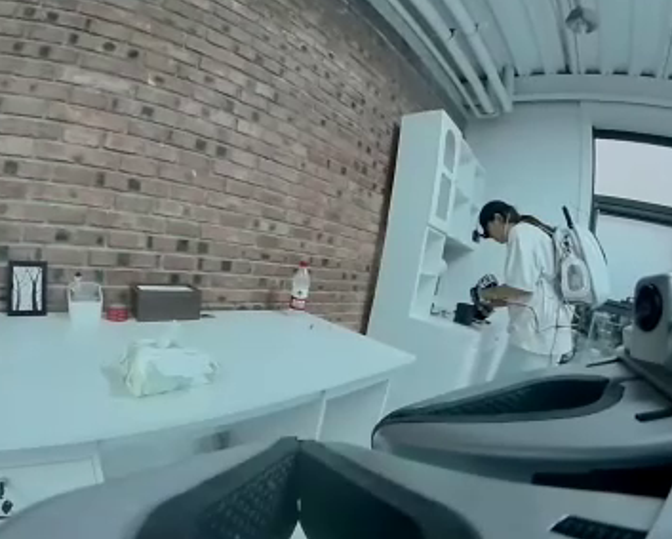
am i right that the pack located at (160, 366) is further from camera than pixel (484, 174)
no

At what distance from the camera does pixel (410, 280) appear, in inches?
It's roughly 59.9 in from the lens.

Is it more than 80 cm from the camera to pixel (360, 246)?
yes

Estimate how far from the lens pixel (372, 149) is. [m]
Approximately 1.540 m.

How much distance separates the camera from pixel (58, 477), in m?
Roughly 0.236 m.

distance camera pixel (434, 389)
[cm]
141.4 cm or so.

